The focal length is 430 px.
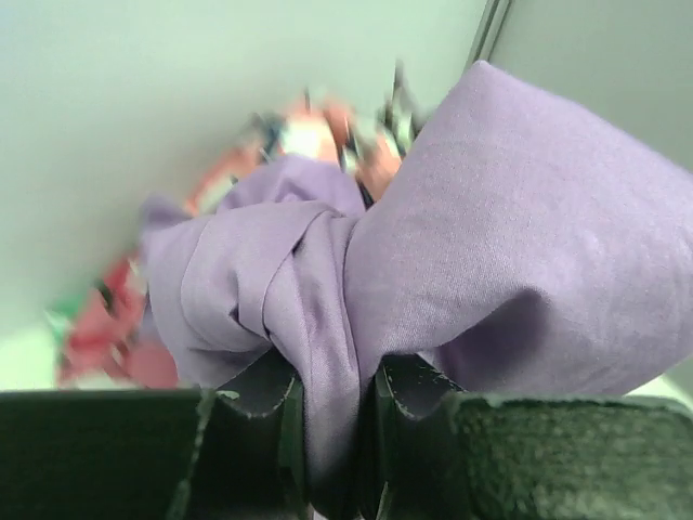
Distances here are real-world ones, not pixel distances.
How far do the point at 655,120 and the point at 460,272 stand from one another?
0.63m

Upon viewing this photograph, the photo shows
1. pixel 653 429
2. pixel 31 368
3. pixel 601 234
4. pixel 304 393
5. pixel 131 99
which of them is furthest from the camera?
pixel 31 368

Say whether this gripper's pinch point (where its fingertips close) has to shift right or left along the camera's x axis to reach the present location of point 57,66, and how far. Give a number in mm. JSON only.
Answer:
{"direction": "left", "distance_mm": 254}

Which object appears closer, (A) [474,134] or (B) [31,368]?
(A) [474,134]

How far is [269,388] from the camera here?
7.9cm

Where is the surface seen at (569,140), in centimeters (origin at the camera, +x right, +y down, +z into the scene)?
(5.6, -3.2, 10.7)

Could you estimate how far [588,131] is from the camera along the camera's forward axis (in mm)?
109

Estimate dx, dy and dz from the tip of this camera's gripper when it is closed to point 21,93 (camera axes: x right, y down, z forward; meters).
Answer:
(-0.284, -0.168, 0.216)

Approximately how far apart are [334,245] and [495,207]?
4.0 centimetres

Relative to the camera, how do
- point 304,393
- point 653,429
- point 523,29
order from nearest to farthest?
point 653,429 < point 304,393 < point 523,29

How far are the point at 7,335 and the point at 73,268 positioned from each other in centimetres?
12.2

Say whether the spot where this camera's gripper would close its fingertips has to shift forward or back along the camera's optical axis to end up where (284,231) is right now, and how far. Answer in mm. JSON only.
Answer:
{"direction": "back", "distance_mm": 37}

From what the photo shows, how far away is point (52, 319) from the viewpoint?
550 millimetres

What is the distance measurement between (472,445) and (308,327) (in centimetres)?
6.4

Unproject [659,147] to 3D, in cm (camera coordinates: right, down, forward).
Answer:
(41.7, -16.0, 56.4)

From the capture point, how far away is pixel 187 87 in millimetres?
452

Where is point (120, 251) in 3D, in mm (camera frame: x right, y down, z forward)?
(-295, -19, 545)

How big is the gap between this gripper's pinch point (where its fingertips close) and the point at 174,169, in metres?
0.44

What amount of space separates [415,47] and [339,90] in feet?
0.45

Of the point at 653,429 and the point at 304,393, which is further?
the point at 304,393

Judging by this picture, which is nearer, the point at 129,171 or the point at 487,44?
the point at 129,171

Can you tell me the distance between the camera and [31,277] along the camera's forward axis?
49.2 centimetres

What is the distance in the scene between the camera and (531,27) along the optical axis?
0.63m

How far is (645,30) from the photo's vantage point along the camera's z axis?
1.731 ft

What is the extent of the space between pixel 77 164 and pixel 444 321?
47.3 centimetres

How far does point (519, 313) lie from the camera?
94 millimetres

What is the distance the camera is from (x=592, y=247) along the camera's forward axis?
3.80 inches
